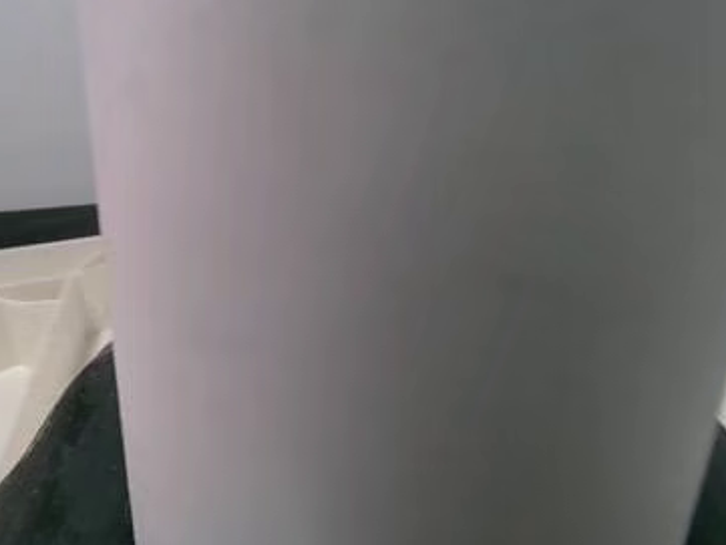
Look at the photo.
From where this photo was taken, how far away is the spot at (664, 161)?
5.1 cm.
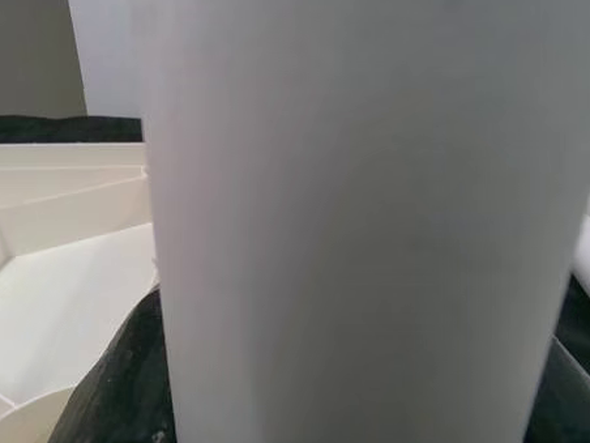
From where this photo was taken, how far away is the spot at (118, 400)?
5.9 cm.
